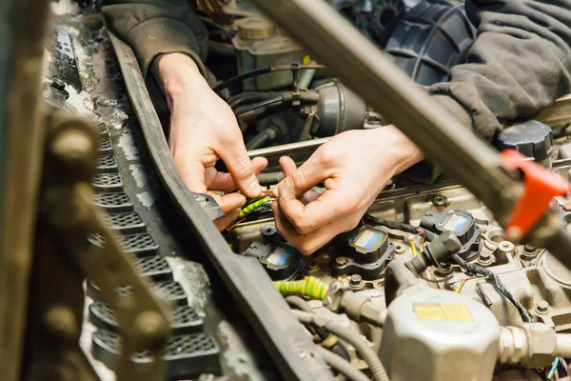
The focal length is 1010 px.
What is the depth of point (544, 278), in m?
1.141
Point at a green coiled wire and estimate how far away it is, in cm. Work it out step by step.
Position in the image: (304, 288)
Endpoints: (276, 287), (328, 289)
Span in the image = sqrt((328 - 276)^2 + (289 - 287)^2) = 52 px
Real span: about 5.0 cm
Distance = focal length * real span / span in the image = 1010 * 5.0 / 52 = 97.1 cm
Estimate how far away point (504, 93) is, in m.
1.328
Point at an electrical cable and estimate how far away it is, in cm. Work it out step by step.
Position in the image: (462, 263)
Endpoints: (364, 215), (532, 316)
Span in the image = sqrt((532 - 364)^2 + (316 - 215)^2) = 196 px
Real span: about 21.9 cm
Distance = focal length * real span / span in the image = 1010 * 21.9 / 196 = 112.9 cm
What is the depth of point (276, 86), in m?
1.478
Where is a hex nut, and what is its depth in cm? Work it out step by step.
Position in the image: (540, 344)
Endpoints: (539, 323), (541, 367)
Span in the image = sqrt((541 - 539)^2 + (367 - 323)^2) = 44 px
Real span: about 4.2 cm
Distance = focal length * real span / span in the image = 1010 * 4.2 / 44 = 96.4 cm
